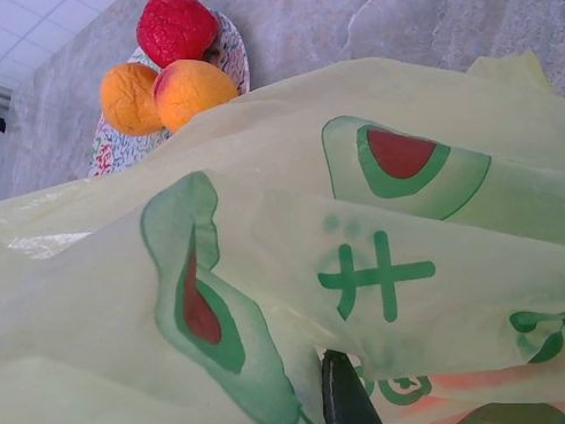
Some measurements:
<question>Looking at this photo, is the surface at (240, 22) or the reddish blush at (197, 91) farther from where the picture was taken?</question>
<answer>The surface at (240, 22).</answer>
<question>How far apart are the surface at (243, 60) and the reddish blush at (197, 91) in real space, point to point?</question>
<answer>5.8 centimetres.</answer>
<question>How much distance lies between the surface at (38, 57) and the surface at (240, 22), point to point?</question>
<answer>51.1 centimetres.</answer>
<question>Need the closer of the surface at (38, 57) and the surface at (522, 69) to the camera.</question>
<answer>The surface at (522, 69).</answer>
